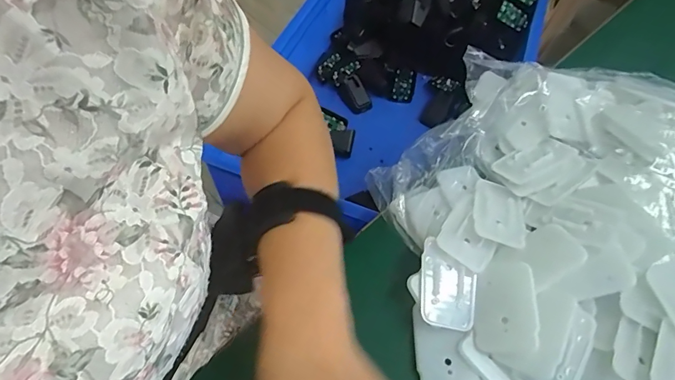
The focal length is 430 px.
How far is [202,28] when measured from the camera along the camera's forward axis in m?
0.21

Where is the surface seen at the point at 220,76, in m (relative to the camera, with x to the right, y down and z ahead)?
(-0.063, -0.061, 0.230)

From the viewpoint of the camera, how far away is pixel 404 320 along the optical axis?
33.6 cm

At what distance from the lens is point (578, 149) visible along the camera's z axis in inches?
14.71

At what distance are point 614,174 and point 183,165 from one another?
1.138ft

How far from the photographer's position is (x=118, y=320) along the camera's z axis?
0.590ft

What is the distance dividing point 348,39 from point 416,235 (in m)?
0.57

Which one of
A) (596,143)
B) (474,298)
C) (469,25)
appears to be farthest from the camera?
(469,25)

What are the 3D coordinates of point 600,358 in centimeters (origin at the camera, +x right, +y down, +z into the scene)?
(18.9, 12.1, 30.5)

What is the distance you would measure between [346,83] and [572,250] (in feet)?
1.78

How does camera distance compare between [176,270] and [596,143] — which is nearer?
[176,270]

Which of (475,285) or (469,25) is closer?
(475,285)

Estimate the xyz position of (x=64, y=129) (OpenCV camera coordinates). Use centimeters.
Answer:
(-10.0, -2.2, 15.5)

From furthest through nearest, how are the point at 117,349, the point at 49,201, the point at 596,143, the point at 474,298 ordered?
the point at 596,143 → the point at 474,298 → the point at 117,349 → the point at 49,201

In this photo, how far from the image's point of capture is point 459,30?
29.93 inches

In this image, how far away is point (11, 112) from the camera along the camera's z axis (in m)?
0.14

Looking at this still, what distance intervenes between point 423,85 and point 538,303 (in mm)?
581

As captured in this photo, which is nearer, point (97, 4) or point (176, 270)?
point (97, 4)

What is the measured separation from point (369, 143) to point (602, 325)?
49.6cm

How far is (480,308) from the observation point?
32.4 cm

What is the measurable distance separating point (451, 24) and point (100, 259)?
73.5 centimetres

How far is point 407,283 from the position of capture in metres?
0.33

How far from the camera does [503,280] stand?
32.7cm
